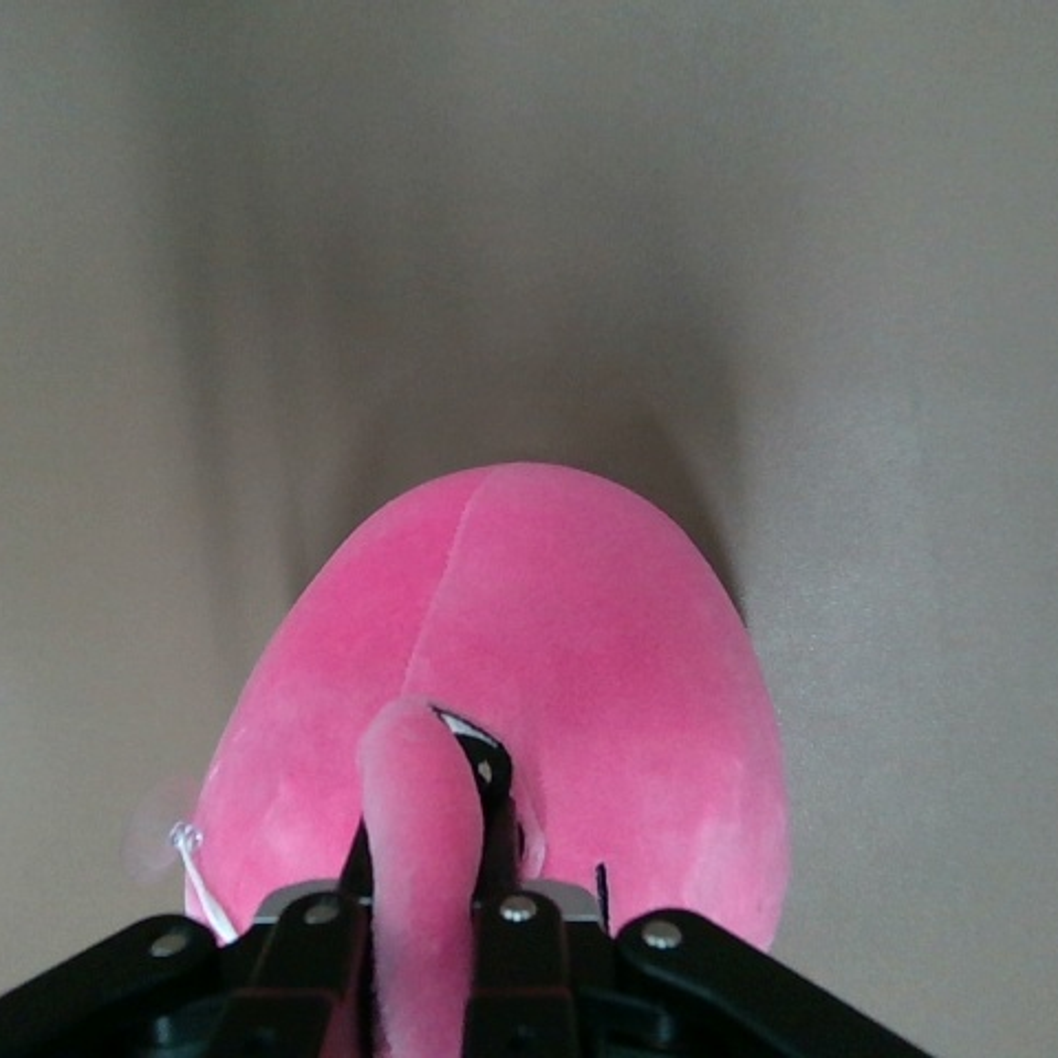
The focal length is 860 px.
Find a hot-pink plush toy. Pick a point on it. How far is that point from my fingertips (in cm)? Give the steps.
Where the fingertips would meet: at (440, 843), depth ≈ 16.4 cm
Hot-pink plush toy: at (527, 596), depth ≈ 19.7 cm
Ahead = object depth - fingertip depth = 19.7 - 16.4 = 3.3 cm
Right of the fingertips ≈ 1.8 cm
Down from the fingertips ≈ -4.5 cm
Distance = sqrt(ahead^2 + right^2 + down^2) = sqrt(3.3^2 + 1.8^2 + (-4.5)^2) = 5.9 cm
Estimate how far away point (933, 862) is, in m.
0.281
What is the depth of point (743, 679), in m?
0.212
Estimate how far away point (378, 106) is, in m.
0.297
